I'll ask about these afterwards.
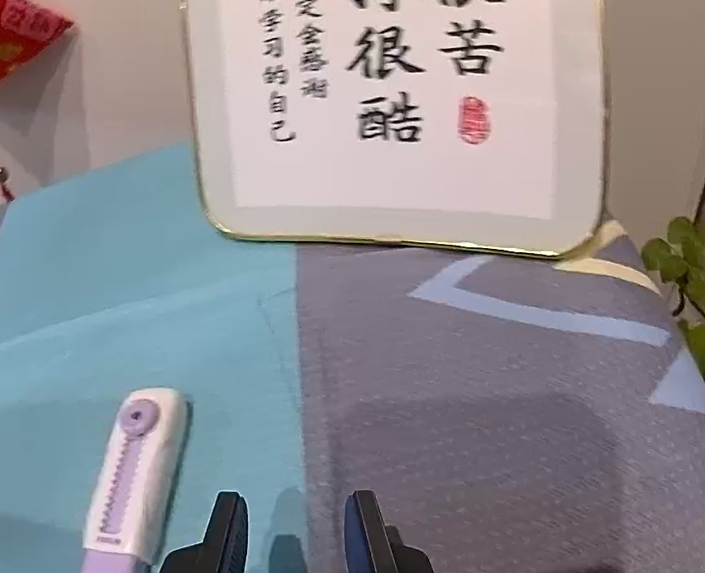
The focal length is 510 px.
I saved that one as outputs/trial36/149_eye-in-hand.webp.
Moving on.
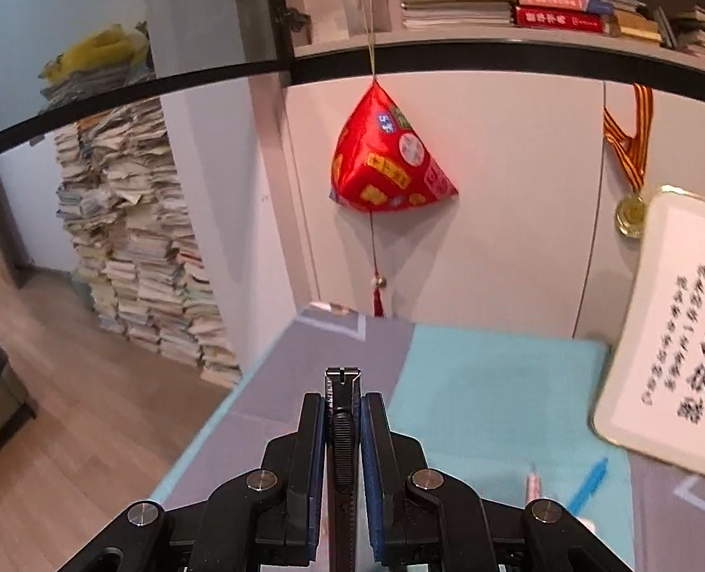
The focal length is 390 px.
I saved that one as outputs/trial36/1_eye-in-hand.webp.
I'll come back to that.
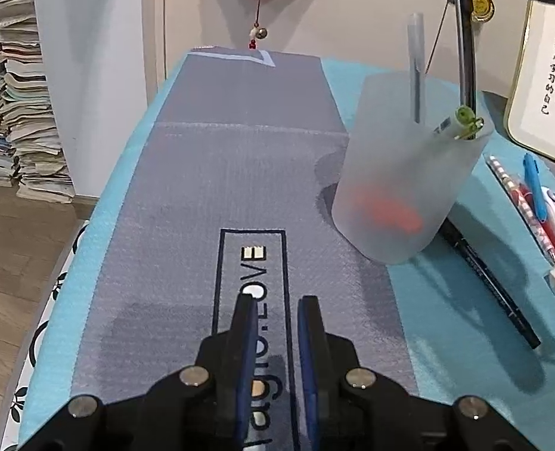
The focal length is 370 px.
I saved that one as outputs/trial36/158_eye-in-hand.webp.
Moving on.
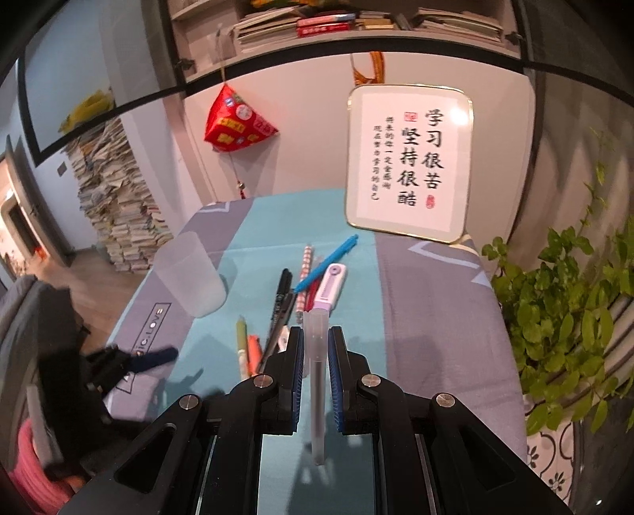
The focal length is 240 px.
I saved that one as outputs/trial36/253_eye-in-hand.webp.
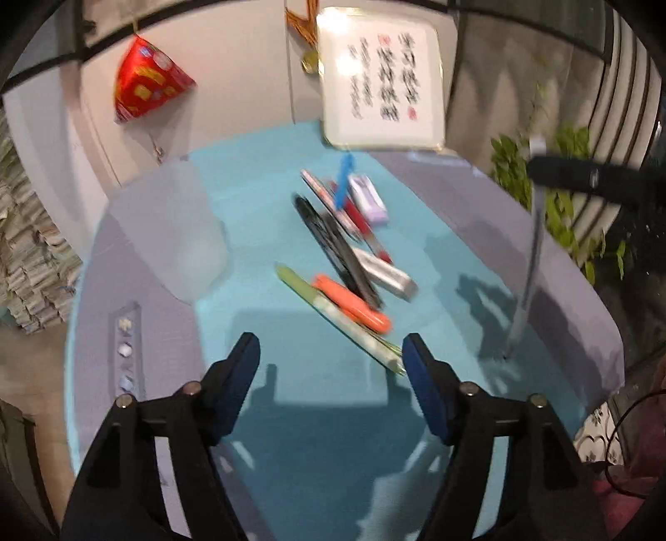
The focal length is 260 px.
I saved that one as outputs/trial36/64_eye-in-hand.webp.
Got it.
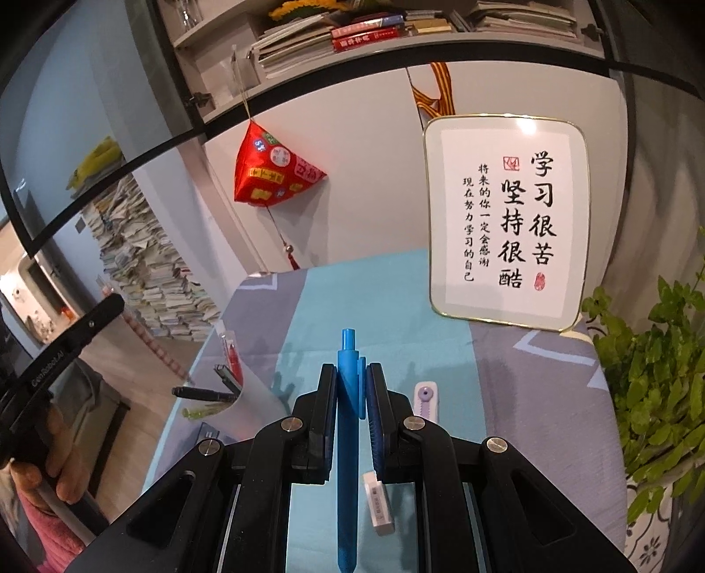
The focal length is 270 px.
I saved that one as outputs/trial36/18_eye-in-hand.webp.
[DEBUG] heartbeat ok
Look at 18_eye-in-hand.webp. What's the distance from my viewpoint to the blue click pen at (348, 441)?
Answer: Close to 4.3 in.
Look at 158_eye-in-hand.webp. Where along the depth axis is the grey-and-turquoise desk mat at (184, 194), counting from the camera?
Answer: I'd say 9.3 in.
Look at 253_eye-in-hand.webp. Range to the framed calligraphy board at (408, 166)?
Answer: 12.5 in or so.
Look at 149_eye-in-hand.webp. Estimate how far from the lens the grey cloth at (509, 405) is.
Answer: It's 6.5 in away.
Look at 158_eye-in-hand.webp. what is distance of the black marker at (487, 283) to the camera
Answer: That's 8.2 in.
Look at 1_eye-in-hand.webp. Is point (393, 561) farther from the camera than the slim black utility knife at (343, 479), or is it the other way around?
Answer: Farther: the slim black utility knife at (343, 479)
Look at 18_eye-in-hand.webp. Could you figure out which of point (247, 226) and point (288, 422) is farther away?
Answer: Point (247, 226) is farther.
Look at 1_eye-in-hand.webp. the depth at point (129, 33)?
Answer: Maybe 13.5 in.
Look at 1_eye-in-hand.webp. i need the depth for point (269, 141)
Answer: 24.8 in from the camera.
